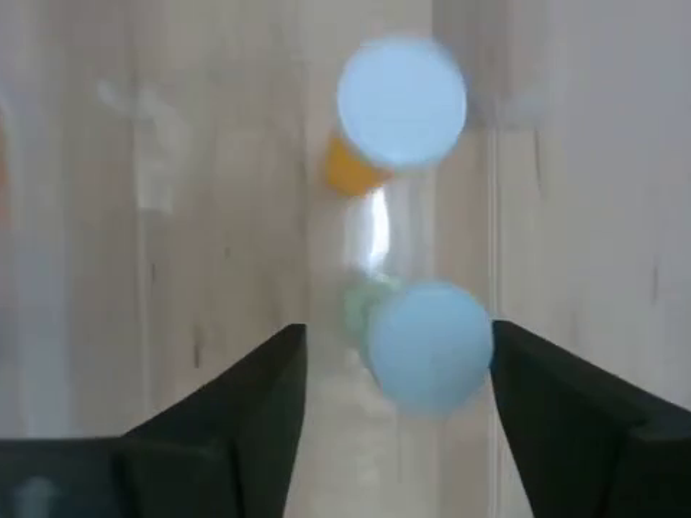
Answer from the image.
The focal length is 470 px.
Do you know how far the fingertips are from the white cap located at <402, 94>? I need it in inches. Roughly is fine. The separation between the fingertips and the white cap located at <402, 94> measures 2 inches.
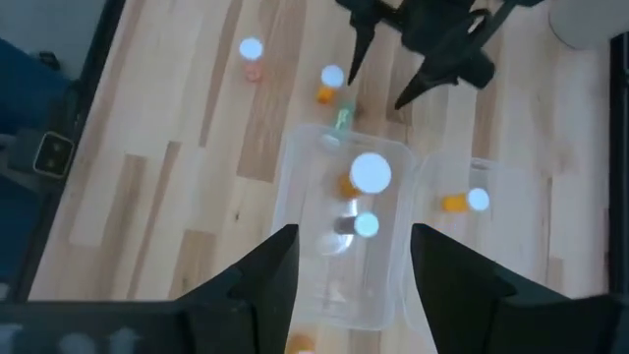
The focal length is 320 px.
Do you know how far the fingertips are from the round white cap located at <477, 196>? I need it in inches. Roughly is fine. The separation between the fingertips and the round white cap located at <477, 196> measures 12 inches.
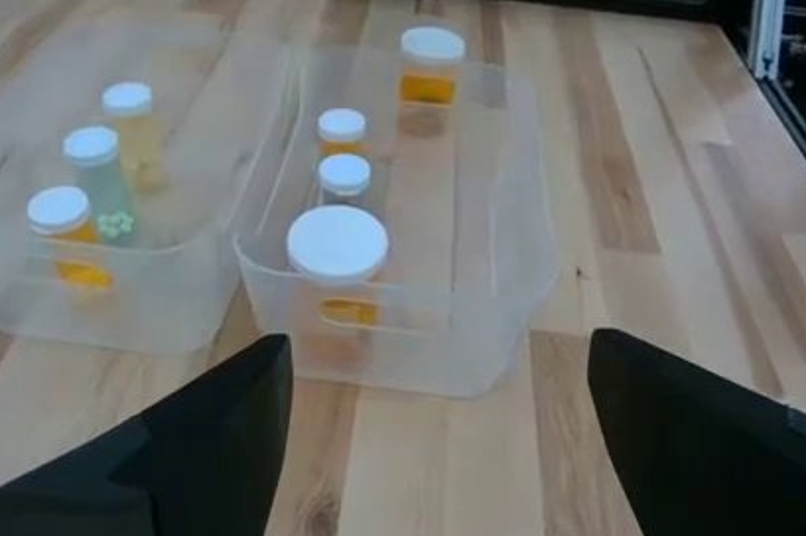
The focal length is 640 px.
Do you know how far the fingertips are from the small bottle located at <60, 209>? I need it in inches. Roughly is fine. The separation between the fingertips and the small bottle located at <60, 209> measures 10 inches.
